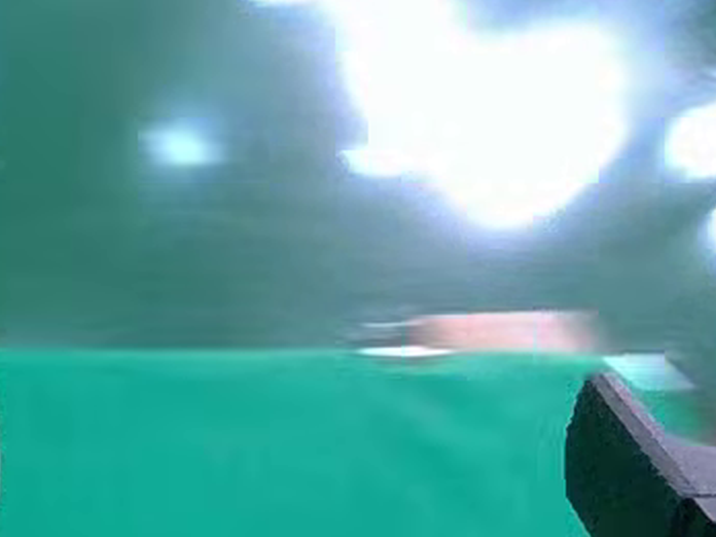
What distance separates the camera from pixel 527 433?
0.933 metres

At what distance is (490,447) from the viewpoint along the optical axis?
0.882 meters

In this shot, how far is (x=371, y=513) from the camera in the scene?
2.399ft

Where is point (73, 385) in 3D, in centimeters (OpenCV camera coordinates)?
(-20.0, 8.2, 60.6)

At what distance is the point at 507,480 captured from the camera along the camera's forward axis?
0.872 m

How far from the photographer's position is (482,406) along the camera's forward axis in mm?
905

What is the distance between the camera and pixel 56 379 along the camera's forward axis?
0.600 metres

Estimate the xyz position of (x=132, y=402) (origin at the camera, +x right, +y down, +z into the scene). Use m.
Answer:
(-0.164, 0.097, 0.631)

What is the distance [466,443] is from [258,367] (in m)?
0.239

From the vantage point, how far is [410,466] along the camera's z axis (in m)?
0.790

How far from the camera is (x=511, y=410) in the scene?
938mm

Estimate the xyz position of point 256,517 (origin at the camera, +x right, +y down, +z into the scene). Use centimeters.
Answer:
(-7.6, 18.6, 65.1)

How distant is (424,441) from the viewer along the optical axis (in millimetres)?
823
